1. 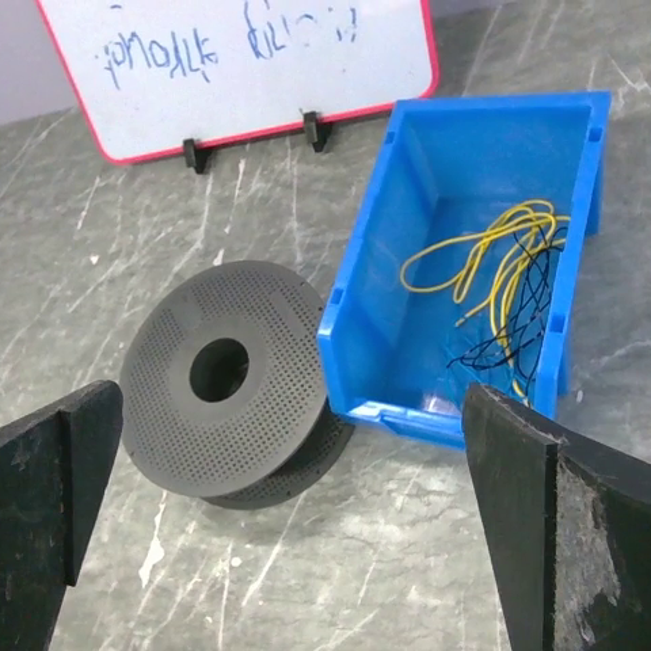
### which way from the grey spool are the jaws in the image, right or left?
Right.

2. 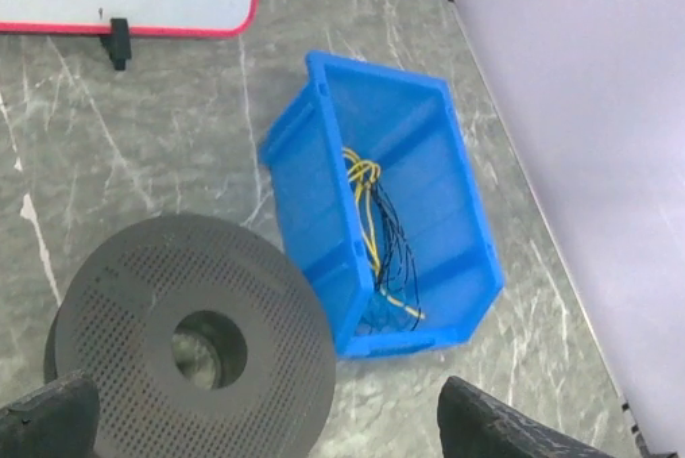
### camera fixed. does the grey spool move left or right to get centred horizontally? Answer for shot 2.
Right.

